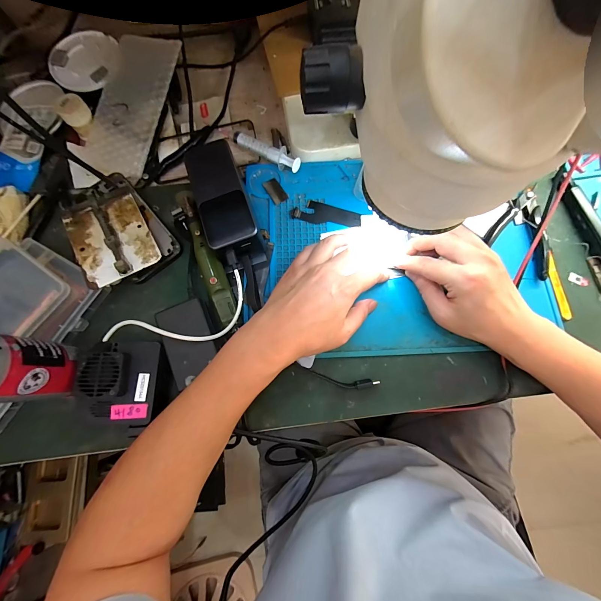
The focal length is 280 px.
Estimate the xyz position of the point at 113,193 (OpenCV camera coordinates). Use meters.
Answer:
(-0.225, -0.129, 0.337)

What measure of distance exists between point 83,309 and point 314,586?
0.33m

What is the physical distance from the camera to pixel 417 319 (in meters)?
0.31

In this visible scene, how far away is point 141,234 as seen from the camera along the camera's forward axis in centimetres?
32.0

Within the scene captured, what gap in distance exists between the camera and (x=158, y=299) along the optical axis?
316mm

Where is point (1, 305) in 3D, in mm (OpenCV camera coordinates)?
(-375, 6, 352)

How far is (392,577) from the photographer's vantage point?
0.23 meters

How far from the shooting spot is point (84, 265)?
0.30 m

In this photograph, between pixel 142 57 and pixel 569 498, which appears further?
pixel 569 498

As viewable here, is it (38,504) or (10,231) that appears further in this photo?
(38,504)

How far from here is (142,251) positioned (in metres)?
0.31

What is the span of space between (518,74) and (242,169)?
0.34 m

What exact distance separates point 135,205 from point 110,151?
83 mm

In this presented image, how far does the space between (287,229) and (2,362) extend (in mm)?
275

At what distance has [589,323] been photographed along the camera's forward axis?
0.31m

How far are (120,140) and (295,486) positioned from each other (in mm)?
546

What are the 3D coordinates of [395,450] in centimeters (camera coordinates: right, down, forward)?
(13.8, 21.8, 40.5)

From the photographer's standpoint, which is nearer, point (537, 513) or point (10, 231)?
point (10, 231)

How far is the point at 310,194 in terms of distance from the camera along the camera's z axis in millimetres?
353

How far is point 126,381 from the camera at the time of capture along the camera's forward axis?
0.26 meters

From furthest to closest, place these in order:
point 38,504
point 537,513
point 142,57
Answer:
point 537,513, point 38,504, point 142,57

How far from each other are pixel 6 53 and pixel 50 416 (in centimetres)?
52.7

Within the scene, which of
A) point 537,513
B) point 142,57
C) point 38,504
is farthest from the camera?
point 537,513
